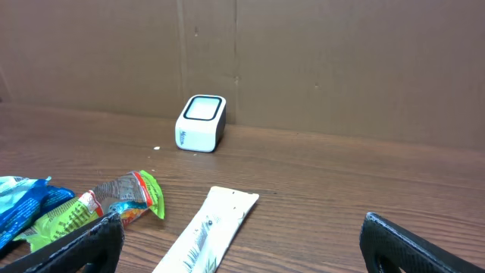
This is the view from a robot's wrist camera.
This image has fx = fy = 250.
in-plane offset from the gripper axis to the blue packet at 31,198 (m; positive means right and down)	[-0.28, 0.14]
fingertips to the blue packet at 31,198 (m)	0.37
